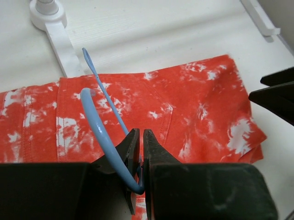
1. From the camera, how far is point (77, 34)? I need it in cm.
34.4 centimetres
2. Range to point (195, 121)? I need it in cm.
29.7 centimetres
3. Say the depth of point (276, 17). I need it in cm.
53.6 centimetres
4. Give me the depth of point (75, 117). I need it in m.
0.246 metres
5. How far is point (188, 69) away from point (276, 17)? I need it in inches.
16.7 inches
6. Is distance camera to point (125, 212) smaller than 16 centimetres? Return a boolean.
True
